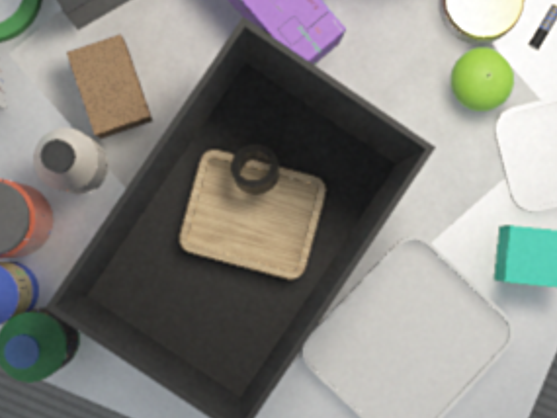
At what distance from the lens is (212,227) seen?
1273 mm

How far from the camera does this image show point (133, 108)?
1.225 m

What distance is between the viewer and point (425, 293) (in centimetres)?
127.9

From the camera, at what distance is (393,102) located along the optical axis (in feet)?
4.221

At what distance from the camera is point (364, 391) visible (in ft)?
4.184

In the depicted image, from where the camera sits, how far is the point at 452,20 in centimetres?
125.7

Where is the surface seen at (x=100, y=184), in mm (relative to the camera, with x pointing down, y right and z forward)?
(-25, -181, 1270)

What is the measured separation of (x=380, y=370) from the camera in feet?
4.187

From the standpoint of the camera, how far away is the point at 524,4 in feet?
4.138

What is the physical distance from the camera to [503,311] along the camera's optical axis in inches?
50.57
